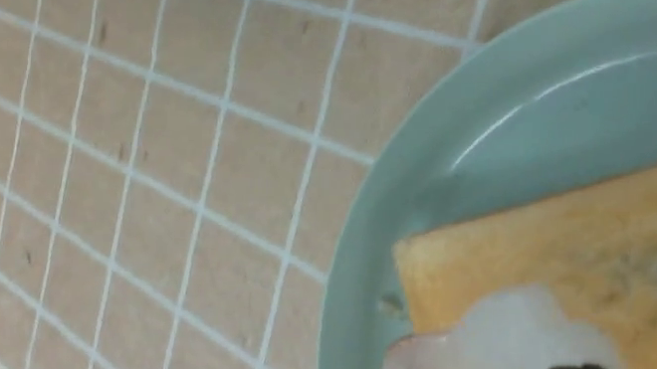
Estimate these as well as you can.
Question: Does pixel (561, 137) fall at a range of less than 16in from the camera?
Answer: yes

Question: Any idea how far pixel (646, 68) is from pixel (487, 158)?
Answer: around 1.8in

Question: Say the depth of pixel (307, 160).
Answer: around 11.5in

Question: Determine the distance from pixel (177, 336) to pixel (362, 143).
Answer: around 4.4in

